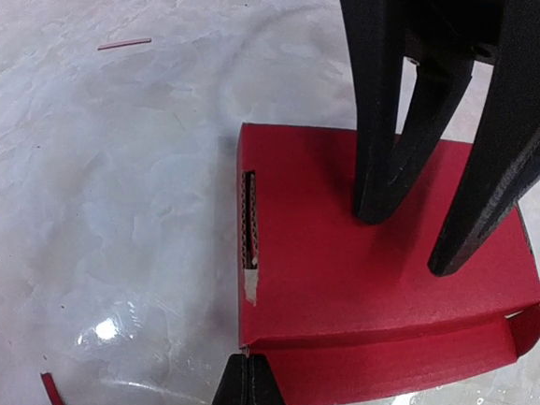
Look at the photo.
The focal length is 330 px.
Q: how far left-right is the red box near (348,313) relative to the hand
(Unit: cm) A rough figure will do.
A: right 3 centimetres
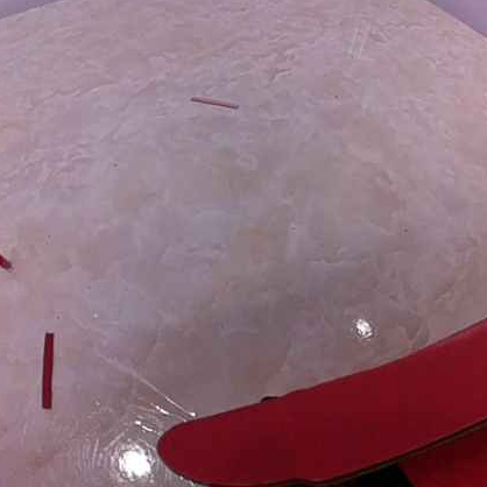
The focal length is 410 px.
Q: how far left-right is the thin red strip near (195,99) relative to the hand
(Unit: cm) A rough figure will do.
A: left 8 centimetres
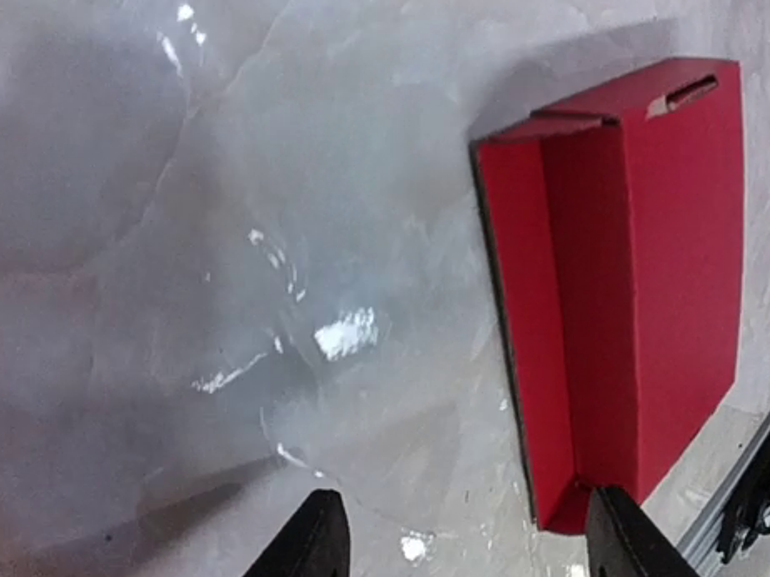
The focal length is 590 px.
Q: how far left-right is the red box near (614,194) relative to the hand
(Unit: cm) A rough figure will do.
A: right 3 centimetres
